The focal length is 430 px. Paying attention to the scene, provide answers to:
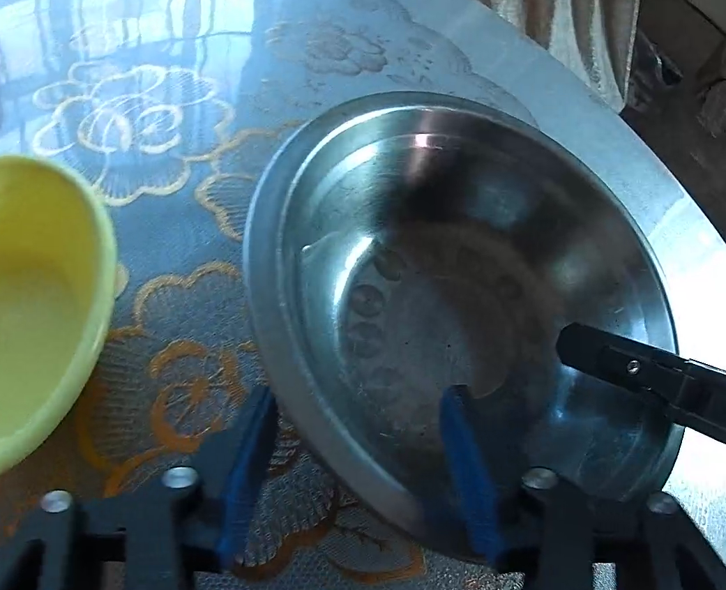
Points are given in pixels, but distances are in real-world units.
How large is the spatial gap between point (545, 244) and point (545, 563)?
161 mm

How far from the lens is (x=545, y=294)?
7.51 inches

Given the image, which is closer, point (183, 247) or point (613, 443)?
point (613, 443)

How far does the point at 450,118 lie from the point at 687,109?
204.1 cm

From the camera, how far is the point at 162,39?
240 millimetres

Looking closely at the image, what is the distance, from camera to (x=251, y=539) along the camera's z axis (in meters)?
0.12

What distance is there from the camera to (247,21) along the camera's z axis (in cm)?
27.8

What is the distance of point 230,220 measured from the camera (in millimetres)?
180

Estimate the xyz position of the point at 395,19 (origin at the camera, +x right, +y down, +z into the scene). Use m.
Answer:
(0.032, -0.262, 0.348)

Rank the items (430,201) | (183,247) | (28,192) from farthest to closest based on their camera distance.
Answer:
(430,201) > (183,247) > (28,192)

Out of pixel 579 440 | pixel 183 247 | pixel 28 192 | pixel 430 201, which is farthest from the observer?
pixel 430 201

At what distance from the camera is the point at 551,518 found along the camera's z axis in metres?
0.06

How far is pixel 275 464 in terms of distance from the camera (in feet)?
0.45

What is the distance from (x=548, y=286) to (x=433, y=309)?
60 millimetres

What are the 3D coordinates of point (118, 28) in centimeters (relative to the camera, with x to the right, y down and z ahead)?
(-18.3, -19.8, 23.7)

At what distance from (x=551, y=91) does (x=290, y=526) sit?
428 millimetres

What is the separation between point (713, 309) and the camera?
0.886 feet

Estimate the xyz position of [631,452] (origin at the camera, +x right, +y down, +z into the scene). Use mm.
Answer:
(93, 55, 120)

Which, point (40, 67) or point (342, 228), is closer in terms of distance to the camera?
point (342, 228)

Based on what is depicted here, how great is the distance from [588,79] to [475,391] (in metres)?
1.27

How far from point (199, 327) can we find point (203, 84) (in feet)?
0.53

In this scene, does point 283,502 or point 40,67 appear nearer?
point 283,502

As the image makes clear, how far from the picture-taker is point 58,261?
0.427 feet
